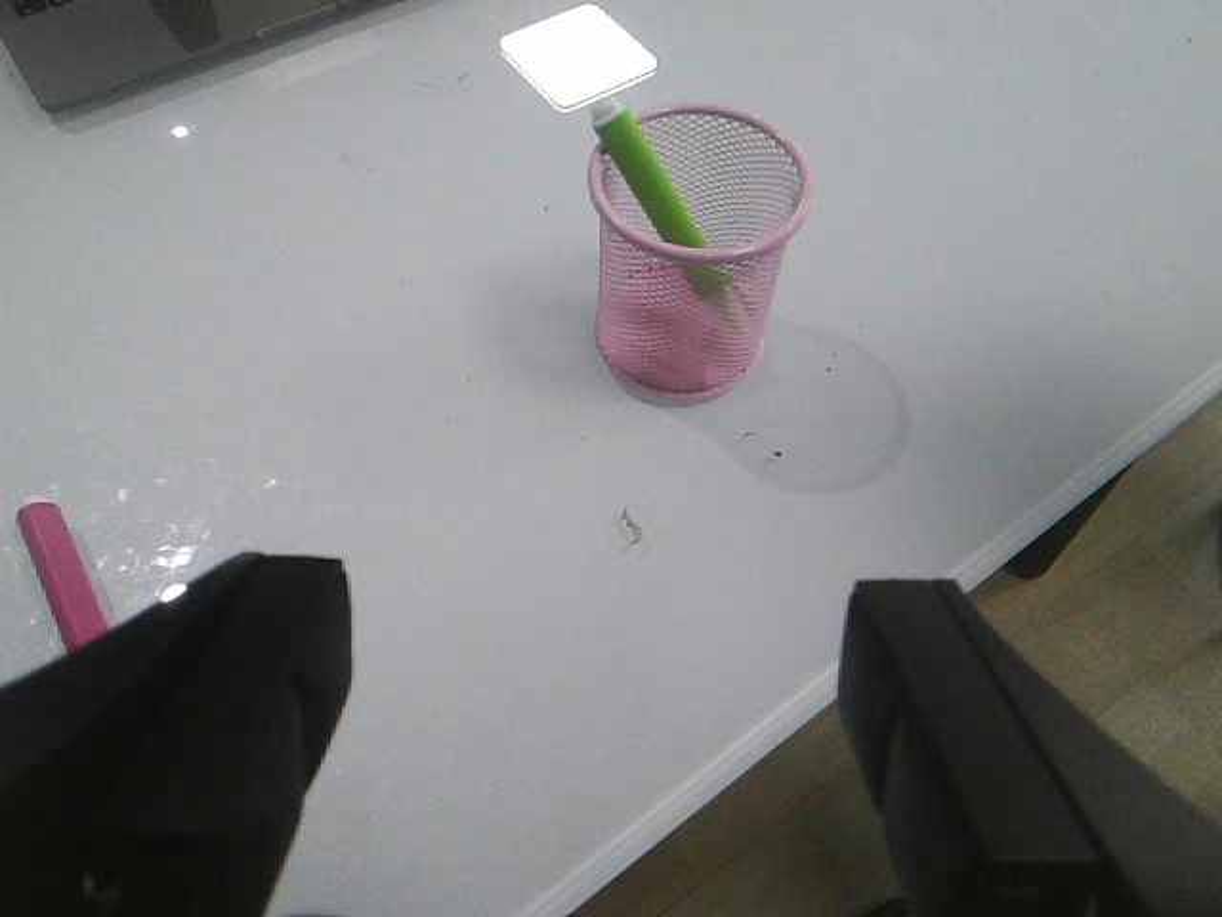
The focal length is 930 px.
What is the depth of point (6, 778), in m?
0.07
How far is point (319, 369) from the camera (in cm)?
43.6
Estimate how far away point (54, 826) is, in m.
0.07
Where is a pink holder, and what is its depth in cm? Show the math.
Position in the image: (680, 325)
Edge pixels: (697, 108), (708, 396)
Span in pixels = √((708 - 697)² + (396 - 108)²) = 288 px
True span ≈ 12.5 cm
Distance from the camera = focal length · true span / span in pixels = 930 · 12.5 / 288 = 40.4 cm
